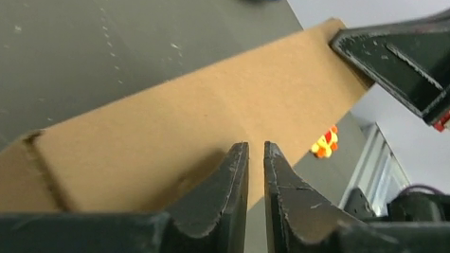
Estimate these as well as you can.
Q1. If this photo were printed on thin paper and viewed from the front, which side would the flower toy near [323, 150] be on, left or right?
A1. right

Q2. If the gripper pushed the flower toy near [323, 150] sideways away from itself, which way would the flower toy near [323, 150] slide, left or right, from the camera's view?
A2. right

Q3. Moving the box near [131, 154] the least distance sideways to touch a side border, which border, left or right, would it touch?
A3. left

